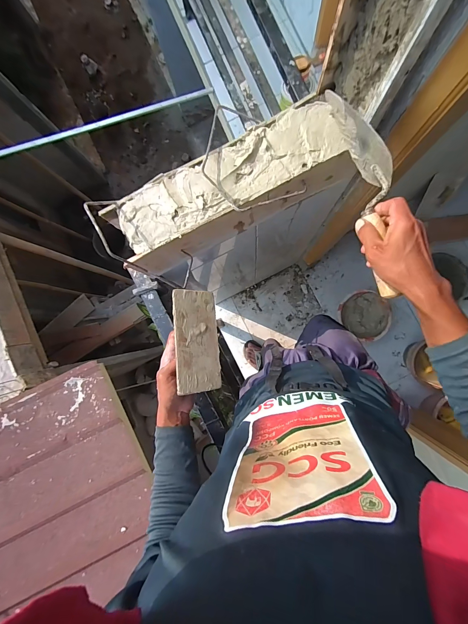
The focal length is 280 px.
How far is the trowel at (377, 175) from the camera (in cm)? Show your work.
Edge pixels: (343, 99), (389, 298)
True size ≈ 31.1 cm
Size in pixels = √((389 - 343)² + (298 - 99)²) = 204 px
Distance = focal length · true size / size in pixels = 280 · 31.1 / 204 = 42.7 cm
